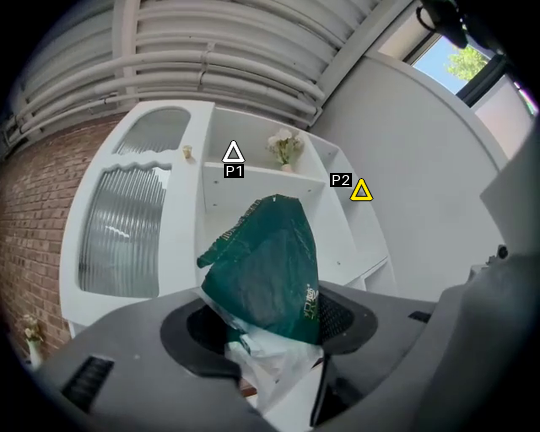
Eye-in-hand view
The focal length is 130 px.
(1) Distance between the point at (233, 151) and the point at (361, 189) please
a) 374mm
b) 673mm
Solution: b)
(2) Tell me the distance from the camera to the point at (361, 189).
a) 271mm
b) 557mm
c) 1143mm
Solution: b)
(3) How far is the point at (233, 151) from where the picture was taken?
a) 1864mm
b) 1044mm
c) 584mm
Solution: c)
